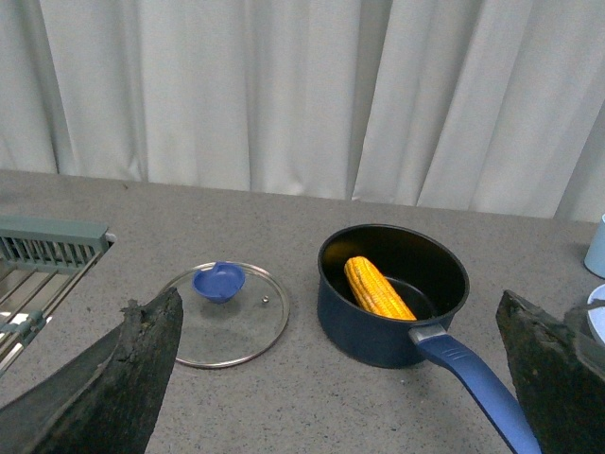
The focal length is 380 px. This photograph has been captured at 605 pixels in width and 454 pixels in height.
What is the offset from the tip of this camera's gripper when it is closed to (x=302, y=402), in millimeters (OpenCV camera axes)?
(-11, 152, 277)

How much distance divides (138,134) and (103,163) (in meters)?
0.097

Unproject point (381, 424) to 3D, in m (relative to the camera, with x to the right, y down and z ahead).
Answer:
(0.077, 0.186, 0.365)

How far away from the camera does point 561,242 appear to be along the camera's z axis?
656mm

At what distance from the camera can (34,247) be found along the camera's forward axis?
62.1 cm

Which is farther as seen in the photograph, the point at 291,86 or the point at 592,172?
the point at 592,172

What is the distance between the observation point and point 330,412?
0.372 m

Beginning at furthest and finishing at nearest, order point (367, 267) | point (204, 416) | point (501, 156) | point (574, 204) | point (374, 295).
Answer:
point (574, 204) → point (501, 156) → point (367, 267) → point (374, 295) → point (204, 416)

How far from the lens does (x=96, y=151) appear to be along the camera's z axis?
0.718 metres

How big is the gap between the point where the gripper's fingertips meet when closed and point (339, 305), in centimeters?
30.9

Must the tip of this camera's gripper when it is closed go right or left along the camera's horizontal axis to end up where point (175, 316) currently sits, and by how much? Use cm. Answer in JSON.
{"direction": "left", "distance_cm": 4.1}

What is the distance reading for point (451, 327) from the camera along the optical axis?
0.477 meters

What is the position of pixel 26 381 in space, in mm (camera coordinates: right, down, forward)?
(-283, 153, 385)

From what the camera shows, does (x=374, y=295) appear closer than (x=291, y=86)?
Yes

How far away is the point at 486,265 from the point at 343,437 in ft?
1.225

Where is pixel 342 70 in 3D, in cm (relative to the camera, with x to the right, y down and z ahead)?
(6.4, -25.5, 59.2)

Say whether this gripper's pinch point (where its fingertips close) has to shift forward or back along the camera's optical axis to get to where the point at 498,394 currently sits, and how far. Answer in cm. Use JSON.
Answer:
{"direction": "forward", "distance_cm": 17.7}

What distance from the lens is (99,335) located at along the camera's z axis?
436mm

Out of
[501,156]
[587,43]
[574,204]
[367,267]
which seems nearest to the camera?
[367,267]

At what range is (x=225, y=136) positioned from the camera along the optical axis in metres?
0.679

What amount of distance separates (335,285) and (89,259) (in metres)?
0.408

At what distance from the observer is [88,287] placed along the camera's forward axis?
501 mm

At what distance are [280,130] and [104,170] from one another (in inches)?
14.30

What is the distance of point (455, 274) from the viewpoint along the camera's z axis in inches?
17.55

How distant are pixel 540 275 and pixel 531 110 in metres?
0.269

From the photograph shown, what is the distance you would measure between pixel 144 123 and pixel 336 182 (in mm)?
369

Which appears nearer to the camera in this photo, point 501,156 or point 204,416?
point 204,416
